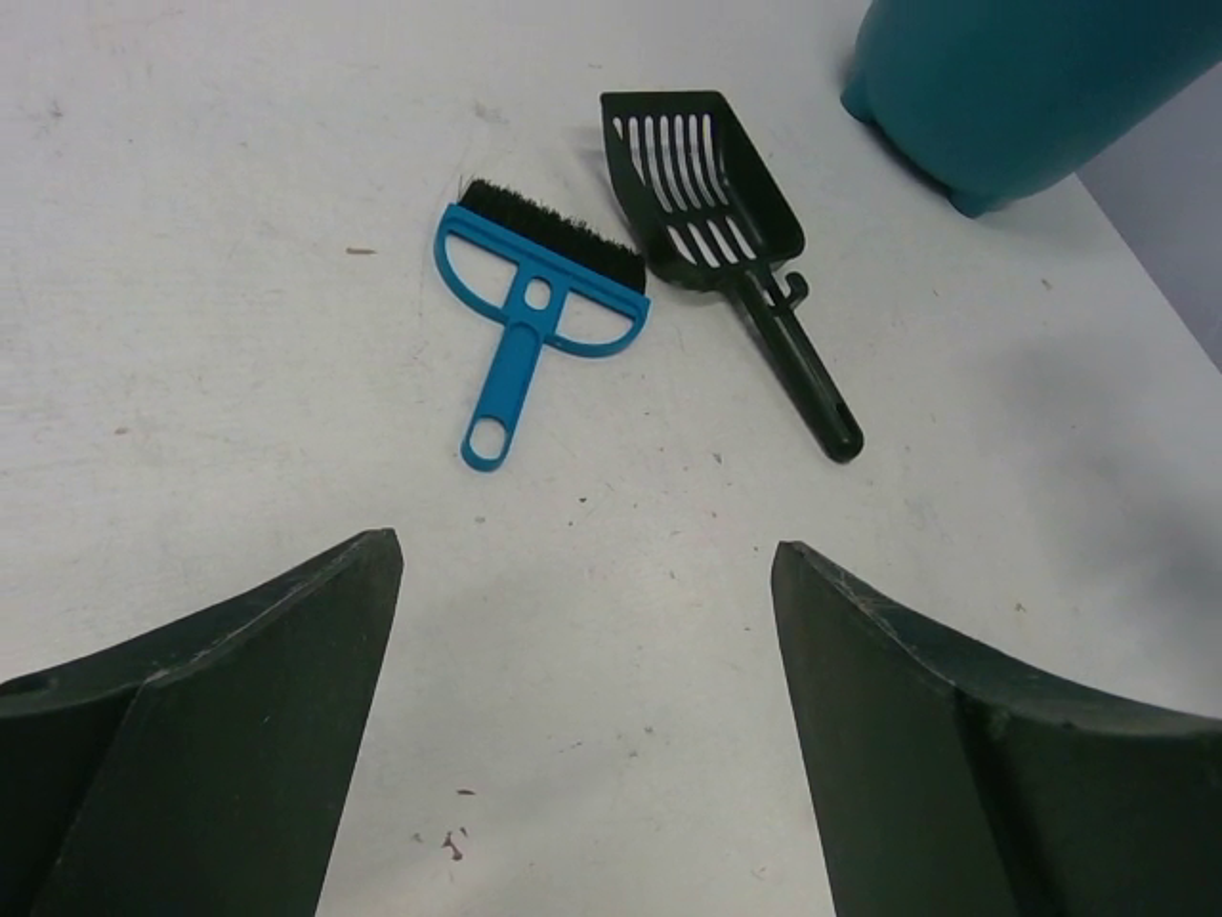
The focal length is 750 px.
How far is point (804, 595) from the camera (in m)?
0.12
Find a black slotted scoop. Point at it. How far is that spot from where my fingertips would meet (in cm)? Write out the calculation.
Where the fingertips would meet: at (581, 553), depth ≈ 14.9 cm
Black slotted scoop: at (711, 218), depth ≈ 43.6 cm
Forward = object depth − fingertip depth = 43.6 − 14.9 = 28.7 cm
Right of the fingertips ≈ 6.6 cm
Down from the fingertips ≈ -16.1 cm
Straight-line distance = √(forward² + right² + down²) = √(28.7² + 6.6² + (-16.1)²) = 33.6 cm
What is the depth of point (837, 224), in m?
0.50
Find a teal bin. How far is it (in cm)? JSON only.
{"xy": [999, 94], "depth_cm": 49.7}
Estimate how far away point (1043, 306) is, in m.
0.57
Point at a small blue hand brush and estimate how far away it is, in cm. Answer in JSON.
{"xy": [554, 249], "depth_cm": 36.6}
